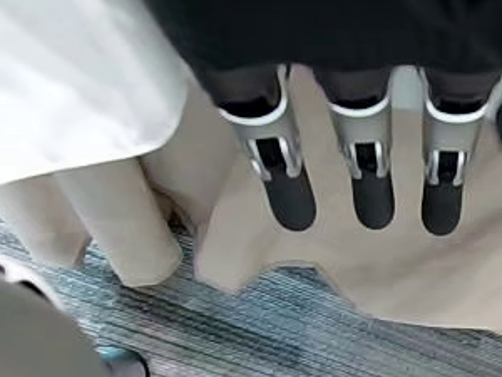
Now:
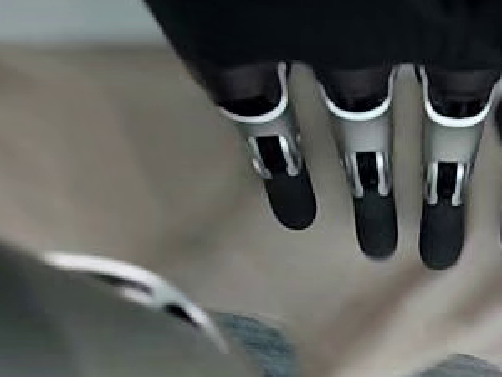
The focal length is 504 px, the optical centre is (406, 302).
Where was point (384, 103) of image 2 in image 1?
on the gripper
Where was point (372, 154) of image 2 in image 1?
on the gripper
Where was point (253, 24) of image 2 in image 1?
on the gripper
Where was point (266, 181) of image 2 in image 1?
on the gripper
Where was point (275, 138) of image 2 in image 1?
on the gripper
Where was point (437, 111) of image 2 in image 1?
on the gripper
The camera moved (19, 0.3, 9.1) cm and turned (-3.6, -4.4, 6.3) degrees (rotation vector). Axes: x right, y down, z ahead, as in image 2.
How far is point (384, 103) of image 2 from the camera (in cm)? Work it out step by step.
Same point in image 1: it moves with the camera, so can't triangulate
Estimated depth ~ 12.4 cm
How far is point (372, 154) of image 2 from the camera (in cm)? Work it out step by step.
Same point in image 1: it moves with the camera, so can't triangulate
Estimated depth ~ 13.7 cm
